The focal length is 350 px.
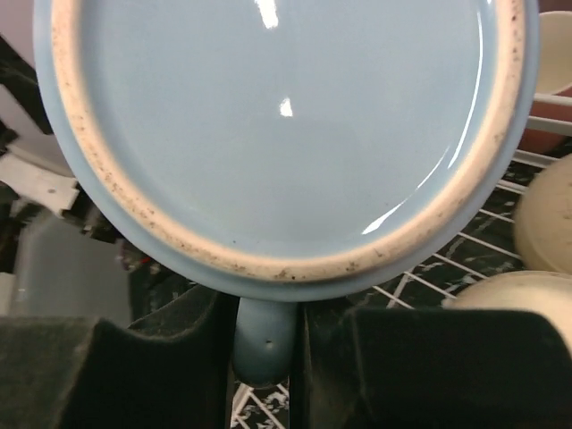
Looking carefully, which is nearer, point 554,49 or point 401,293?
point 554,49

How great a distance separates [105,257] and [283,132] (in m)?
0.749

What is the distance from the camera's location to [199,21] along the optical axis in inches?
3.09

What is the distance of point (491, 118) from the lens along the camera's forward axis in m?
0.076

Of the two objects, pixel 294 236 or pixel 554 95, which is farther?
pixel 554 95

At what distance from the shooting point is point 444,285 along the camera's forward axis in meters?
0.338

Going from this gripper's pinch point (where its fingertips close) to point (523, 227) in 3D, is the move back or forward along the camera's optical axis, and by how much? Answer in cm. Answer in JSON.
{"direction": "forward", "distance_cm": 7.7}

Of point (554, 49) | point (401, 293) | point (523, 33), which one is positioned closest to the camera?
point (523, 33)

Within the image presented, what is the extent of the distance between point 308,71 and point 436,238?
1.87 inches

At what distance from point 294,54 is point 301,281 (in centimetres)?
5.1

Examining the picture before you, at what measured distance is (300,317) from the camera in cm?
7.6

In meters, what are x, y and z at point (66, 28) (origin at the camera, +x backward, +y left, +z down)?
(-0.074, 0.047, -0.040)

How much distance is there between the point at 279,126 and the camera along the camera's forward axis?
0.262 ft

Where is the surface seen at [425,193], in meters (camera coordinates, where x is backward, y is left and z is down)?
(-0.078, -0.031, -0.005)

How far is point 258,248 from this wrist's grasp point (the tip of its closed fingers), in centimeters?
7.1

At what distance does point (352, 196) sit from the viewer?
3.11 inches

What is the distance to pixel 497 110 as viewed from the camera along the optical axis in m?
0.075

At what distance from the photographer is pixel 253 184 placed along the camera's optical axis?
3.15 inches

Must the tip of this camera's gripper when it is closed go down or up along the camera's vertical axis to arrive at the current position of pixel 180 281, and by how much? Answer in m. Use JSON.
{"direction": "down", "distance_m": 0.085}

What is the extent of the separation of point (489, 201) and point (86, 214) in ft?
1.713

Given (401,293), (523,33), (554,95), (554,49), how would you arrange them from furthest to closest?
(401,293) > (554,49) > (554,95) > (523,33)

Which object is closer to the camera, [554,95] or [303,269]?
[303,269]

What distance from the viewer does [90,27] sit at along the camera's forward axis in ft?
0.252

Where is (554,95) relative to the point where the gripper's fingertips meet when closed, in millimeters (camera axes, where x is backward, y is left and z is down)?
(-104, -203, -106)

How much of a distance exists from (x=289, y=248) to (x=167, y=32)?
0.184 feet

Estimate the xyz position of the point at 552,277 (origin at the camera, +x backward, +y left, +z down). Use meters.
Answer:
(-0.170, -0.130, 0.029)
